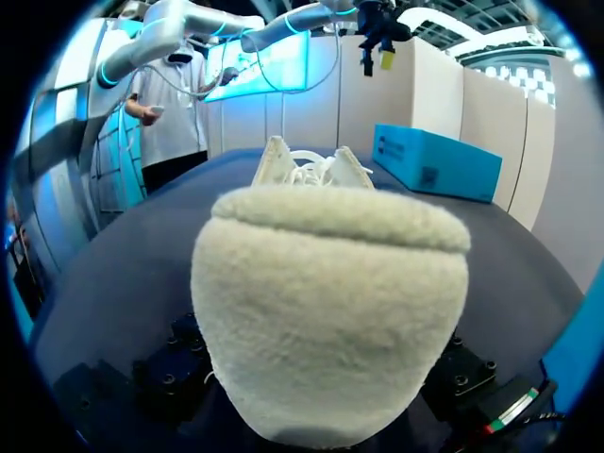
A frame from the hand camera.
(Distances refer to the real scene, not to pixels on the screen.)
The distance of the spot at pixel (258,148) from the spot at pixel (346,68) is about 1.39 metres.
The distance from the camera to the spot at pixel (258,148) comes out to 0.86 metres.
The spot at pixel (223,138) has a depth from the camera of 1.71 metres.
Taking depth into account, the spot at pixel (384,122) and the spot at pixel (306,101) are 0.77 metres apart.
